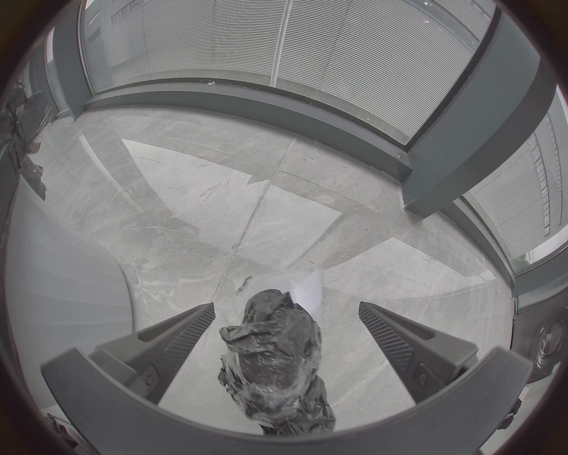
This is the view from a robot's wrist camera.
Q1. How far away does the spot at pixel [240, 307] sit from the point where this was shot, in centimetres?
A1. 16

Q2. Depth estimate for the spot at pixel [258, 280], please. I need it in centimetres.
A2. 17

